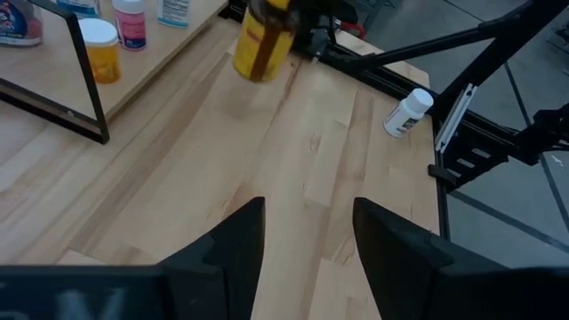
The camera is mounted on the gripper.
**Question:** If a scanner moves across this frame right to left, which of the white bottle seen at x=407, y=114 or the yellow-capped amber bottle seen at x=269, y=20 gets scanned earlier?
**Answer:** The white bottle.

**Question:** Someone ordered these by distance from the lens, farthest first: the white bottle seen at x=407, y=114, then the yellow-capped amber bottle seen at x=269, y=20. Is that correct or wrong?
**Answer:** Correct.

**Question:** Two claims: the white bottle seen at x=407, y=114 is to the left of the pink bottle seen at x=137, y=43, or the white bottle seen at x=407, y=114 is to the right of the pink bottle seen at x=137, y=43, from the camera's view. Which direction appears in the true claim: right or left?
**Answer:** Right.

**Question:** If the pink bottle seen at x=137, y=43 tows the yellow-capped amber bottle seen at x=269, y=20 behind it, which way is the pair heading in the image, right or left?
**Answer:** Left.

